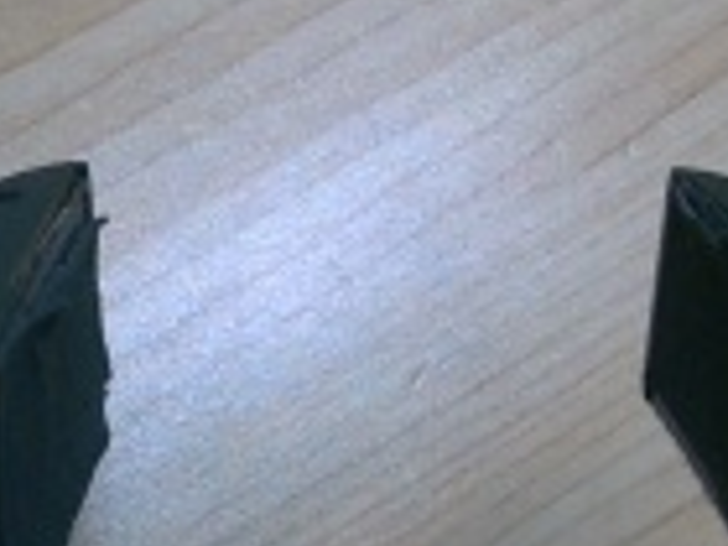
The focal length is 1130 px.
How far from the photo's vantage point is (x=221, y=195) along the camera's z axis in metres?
0.14

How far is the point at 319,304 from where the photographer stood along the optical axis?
136 mm

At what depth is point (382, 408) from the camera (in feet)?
0.43

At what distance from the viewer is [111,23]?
0.14m

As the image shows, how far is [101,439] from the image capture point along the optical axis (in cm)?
11.8

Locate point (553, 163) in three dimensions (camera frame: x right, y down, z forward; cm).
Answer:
(2.6, -1.5, 15.7)

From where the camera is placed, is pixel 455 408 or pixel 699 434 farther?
pixel 455 408

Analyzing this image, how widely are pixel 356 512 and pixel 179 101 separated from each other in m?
0.06

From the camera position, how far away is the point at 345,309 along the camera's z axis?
137 mm

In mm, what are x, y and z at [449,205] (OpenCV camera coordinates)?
(11, -9, 148)

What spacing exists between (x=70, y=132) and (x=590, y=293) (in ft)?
0.23

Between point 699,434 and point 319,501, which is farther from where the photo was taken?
point 319,501

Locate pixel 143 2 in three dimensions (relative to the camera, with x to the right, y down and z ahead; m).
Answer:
(-0.030, -0.036, 0.148)

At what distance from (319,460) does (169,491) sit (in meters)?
0.02

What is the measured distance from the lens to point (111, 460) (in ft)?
0.39

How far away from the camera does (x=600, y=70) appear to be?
0.17 metres

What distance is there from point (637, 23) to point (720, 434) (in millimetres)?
93

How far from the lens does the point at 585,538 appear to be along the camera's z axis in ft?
0.43

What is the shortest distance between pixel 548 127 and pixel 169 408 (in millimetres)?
69
